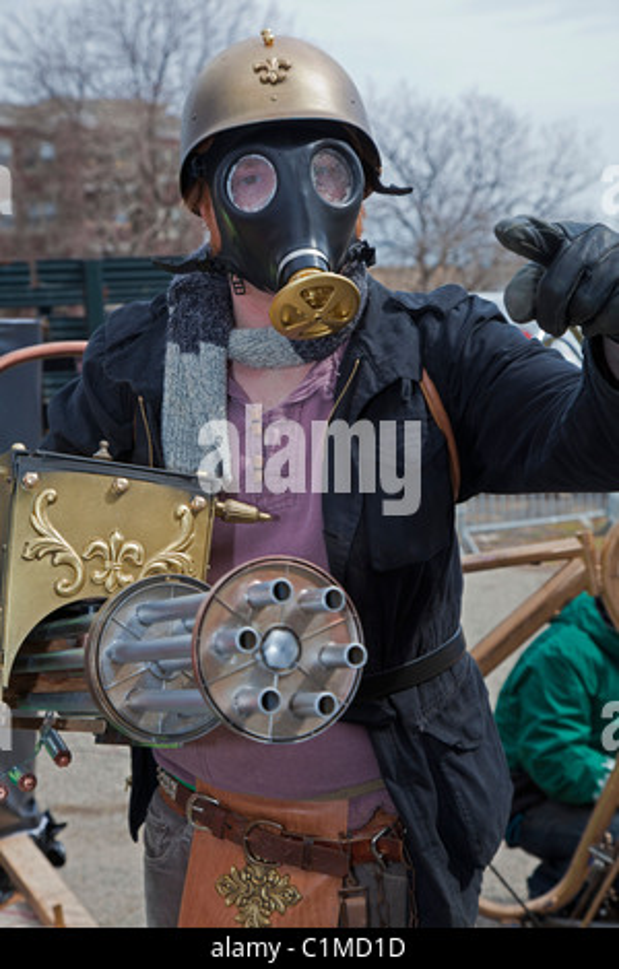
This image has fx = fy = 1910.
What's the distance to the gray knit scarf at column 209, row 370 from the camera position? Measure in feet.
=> 8.5
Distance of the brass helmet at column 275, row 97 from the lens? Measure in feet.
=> 8.1
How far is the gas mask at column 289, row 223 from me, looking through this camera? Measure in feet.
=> 7.8
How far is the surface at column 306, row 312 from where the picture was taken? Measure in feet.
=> 7.5
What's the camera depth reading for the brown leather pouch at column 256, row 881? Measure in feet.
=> 8.7
